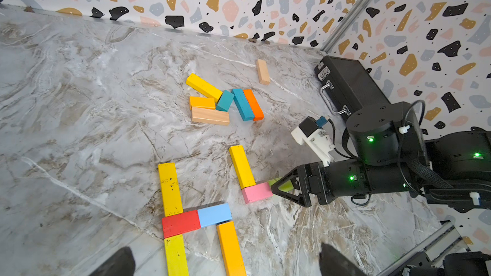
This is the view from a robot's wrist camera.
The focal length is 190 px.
lateral move to align with the pink block at (258, 192) (cm; positive means left) = -6.6
left-right and up-down from the tool axis to the yellow block at (235, 270) (cm; count left and down as positive) = -1.6, 21.5
forward gap from the gripper tips along the gripper's pointing direction to the yellow block at (235, 270) (cm) = 12.7
jaw tips to the pink block at (258, 192) forward along the tool axis (cm) = 24.1
the short light-blue block at (215, 214) sideways correction (cm; use signs: + is left) = 1.8
